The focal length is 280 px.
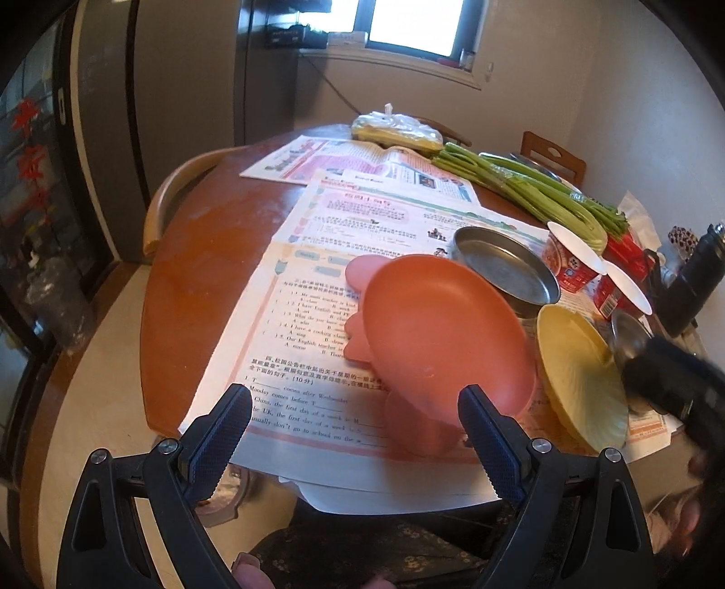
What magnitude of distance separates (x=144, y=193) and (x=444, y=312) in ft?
4.173

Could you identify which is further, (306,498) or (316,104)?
(316,104)

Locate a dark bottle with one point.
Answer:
[698,277]

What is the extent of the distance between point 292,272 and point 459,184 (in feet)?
1.303

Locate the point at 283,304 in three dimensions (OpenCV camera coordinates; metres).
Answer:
(-0.057, -0.005, 0.212)

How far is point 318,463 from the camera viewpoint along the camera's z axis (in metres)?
0.138

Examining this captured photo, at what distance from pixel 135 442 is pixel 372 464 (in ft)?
3.436

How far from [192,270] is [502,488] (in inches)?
10.49

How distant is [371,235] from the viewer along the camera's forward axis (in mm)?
291

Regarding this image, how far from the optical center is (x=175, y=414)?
141 millimetres

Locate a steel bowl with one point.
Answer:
(628,338)

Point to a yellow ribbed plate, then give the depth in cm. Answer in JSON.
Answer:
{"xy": [580, 381], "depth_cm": 19.2}

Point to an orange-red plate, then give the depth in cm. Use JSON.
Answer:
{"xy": [444, 331], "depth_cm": 21.1}

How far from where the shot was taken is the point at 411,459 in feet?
0.481

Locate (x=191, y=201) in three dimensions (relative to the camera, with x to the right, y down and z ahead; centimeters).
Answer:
(-21.8, -14.3, 30.1)

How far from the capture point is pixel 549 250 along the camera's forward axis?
0.967ft

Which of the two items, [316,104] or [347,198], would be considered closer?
[347,198]

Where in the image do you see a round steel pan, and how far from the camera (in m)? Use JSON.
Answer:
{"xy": [508, 267], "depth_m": 0.298}

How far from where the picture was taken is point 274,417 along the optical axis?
0.497ft

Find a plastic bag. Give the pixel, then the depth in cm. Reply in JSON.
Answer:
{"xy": [397, 129], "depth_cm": 51.2}

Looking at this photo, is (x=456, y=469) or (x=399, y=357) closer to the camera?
(x=456, y=469)

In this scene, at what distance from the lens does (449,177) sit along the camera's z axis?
48.3cm

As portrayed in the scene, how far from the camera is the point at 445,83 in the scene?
39.02 inches
